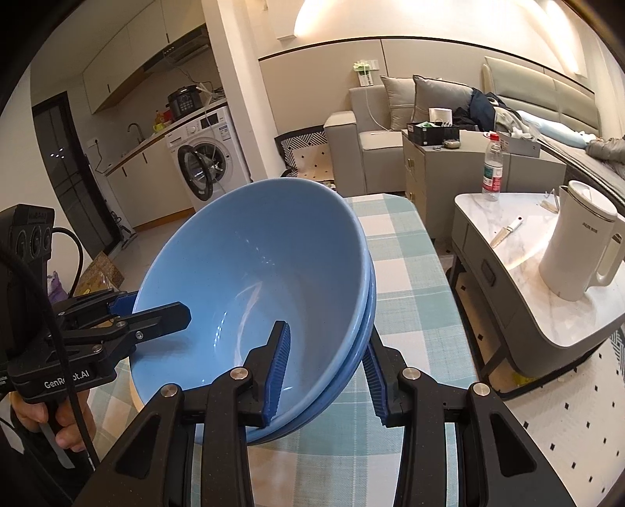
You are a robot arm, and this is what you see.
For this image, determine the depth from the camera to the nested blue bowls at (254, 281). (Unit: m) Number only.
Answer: 0.188
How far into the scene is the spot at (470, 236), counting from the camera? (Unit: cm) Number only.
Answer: 60.2
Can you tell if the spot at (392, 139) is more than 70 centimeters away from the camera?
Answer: Yep
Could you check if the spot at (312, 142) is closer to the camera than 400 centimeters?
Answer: Yep
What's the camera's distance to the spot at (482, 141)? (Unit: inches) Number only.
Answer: 29.2
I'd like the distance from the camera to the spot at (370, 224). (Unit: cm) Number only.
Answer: 48.7
